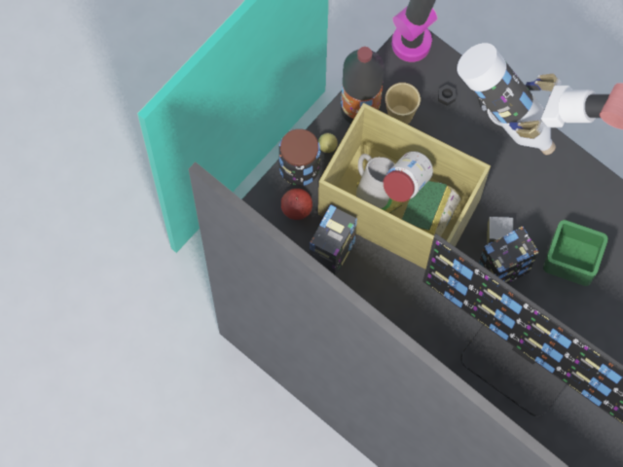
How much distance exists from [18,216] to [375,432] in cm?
122.9

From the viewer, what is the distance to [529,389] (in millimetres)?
3697

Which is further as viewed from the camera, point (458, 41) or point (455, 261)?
point (458, 41)

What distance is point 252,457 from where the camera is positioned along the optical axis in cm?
454.3

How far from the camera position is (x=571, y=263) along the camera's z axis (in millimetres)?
3789

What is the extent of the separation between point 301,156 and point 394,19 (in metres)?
0.377

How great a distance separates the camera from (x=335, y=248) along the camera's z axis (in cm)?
362.4

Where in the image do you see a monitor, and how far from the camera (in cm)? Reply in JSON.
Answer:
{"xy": [522, 340], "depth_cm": 357.7}

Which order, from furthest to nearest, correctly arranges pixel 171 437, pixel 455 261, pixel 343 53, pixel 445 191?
pixel 343 53 → pixel 171 437 → pixel 445 191 → pixel 455 261

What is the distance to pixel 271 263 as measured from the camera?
3.525 m

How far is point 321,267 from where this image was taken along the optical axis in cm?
332.5

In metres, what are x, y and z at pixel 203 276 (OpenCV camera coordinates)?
(-0.292, 0.117, 4.691)

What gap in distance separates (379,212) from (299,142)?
0.861 feet

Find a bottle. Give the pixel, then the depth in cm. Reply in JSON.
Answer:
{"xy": [503, 92], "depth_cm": 343.6}

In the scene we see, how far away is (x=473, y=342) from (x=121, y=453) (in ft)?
4.028

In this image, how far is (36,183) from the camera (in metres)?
4.769

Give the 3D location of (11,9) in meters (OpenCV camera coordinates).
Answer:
(-0.855, -0.639, 4.926)

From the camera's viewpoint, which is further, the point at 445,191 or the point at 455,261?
the point at 445,191

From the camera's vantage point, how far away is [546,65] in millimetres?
4882
